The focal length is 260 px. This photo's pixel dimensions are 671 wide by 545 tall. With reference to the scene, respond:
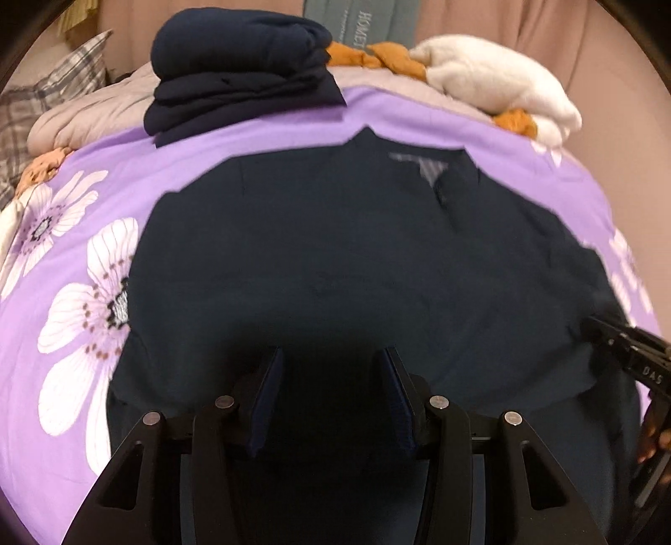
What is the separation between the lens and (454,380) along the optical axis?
12.7 centimetres

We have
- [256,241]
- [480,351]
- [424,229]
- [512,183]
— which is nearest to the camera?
[480,351]

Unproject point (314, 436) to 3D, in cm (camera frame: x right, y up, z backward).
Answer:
(-1.0, -7.4, -11.4)

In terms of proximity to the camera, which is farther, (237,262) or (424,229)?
(424,229)

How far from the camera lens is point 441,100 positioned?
36.2 cm

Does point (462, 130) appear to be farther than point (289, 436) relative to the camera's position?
Yes

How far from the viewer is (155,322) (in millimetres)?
122

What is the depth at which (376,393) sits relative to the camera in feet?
0.419

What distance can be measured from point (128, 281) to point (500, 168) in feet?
1.694

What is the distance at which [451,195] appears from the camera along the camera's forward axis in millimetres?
248

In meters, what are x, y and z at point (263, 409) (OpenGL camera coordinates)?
(-0.024, -0.042, -0.080)

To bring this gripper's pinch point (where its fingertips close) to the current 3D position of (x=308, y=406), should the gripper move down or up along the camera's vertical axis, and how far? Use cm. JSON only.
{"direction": "down", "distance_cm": 2.5}

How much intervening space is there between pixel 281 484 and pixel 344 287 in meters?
0.118

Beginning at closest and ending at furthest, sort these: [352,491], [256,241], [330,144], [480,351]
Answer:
[352,491]
[480,351]
[256,241]
[330,144]

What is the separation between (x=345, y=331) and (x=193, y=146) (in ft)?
1.001

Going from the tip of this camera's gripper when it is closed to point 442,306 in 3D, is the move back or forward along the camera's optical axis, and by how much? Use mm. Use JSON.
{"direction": "forward", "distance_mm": 26}

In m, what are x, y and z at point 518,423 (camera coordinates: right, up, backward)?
(0.059, -0.044, -0.060)

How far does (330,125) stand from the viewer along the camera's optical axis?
32.6 centimetres

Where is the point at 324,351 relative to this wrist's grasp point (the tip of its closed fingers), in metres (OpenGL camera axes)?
(-0.005, 0.001, -0.005)

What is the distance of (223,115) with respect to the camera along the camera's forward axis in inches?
10.89

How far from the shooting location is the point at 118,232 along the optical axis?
182 mm

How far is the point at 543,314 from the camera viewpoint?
16.2 cm

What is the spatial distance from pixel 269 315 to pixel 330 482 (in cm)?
9.6

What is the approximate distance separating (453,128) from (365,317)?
39.3cm

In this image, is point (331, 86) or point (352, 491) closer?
point (352, 491)

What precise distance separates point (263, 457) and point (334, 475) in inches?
1.43

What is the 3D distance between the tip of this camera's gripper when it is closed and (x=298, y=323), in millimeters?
26
